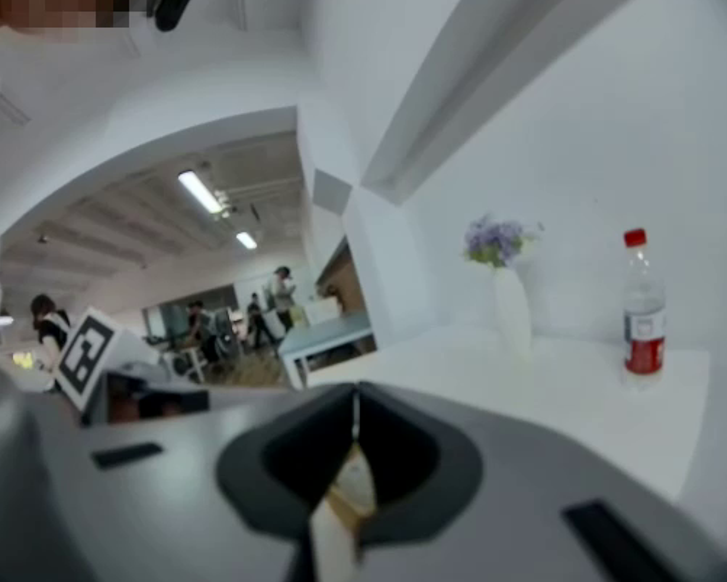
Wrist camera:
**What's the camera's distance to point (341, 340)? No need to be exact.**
Roughly 137 centimeters.

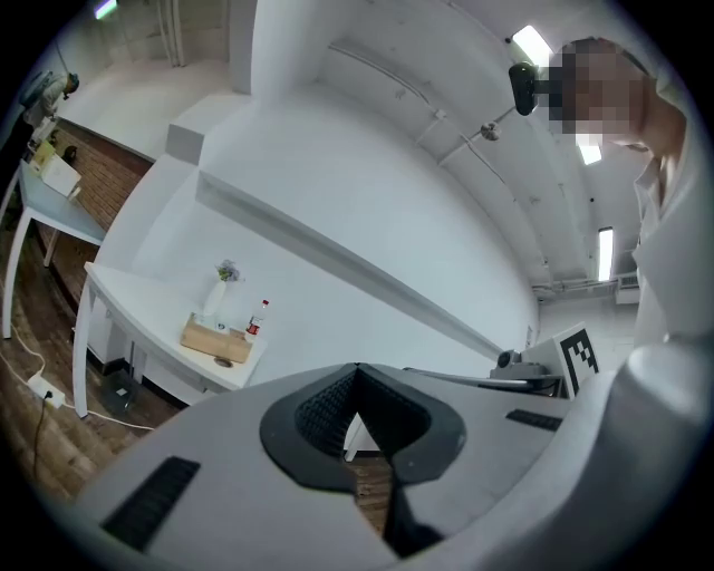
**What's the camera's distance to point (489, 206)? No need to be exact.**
Roughly 180 centimeters.

